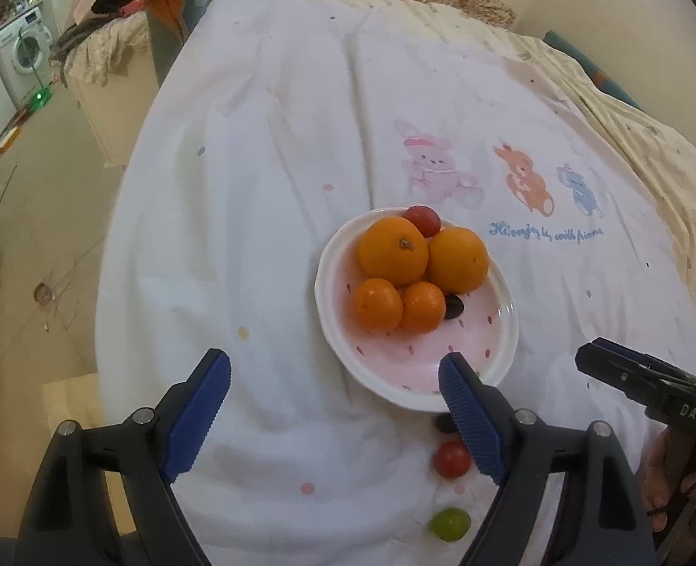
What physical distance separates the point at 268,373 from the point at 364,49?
1.782 ft

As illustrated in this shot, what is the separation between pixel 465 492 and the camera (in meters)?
0.193

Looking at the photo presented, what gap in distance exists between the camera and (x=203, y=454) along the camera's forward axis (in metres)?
0.165

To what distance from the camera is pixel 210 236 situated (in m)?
0.222

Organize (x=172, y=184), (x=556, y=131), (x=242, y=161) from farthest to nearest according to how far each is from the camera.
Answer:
(x=556, y=131) → (x=242, y=161) → (x=172, y=184)

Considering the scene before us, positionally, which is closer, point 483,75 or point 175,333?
point 175,333

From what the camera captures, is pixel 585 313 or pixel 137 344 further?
pixel 585 313

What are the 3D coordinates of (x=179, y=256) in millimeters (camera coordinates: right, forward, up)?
(-136, 216, 21)

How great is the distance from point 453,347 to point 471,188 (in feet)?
0.690

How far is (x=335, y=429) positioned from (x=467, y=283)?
16.7 centimetres

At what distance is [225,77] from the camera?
0.952ft

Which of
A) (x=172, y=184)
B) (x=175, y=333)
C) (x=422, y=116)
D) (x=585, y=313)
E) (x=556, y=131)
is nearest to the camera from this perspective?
(x=175, y=333)

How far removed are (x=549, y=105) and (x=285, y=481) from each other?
947 mm

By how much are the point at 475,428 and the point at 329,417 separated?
0.149m

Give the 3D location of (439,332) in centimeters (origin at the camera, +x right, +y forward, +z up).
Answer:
(8.5, 26.7, -4.6)

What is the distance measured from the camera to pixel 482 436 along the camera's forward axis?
7.4 centimetres

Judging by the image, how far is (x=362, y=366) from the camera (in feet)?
0.707

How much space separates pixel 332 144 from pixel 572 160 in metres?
0.527

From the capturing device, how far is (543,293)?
30.3 cm

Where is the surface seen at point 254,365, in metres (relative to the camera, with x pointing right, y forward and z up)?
(-0.067, 0.204, -0.060)

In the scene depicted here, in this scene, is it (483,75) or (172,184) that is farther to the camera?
(483,75)

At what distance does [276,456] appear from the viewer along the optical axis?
0.183 metres

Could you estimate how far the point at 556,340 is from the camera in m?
0.281
